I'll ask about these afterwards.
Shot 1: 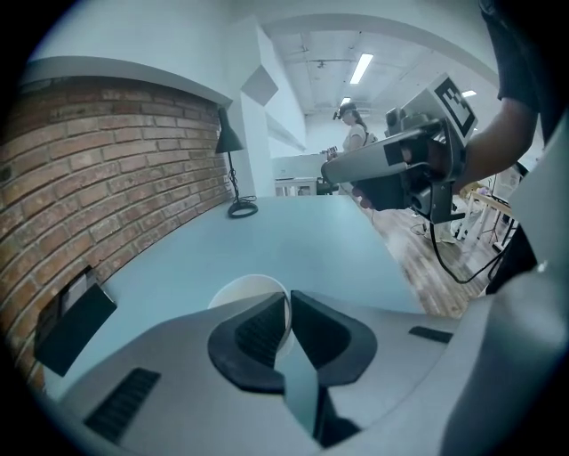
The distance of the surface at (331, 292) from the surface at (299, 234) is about 8.3 inches.
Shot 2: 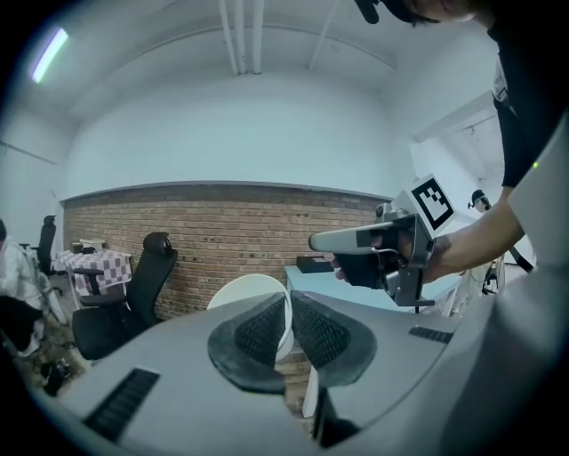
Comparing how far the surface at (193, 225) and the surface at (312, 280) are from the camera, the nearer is the surface at (312, 280).
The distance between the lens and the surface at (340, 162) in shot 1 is 4.4 inches.
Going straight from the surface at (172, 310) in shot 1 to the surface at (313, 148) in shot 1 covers 220.2 inches.
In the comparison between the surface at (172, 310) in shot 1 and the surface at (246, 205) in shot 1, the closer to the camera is the surface at (172, 310) in shot 1.
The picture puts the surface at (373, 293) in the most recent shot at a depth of 23.7 inches.
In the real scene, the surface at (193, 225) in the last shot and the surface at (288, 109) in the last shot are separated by 53.7 inches, point to point.
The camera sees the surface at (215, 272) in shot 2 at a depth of 40.5 inches.
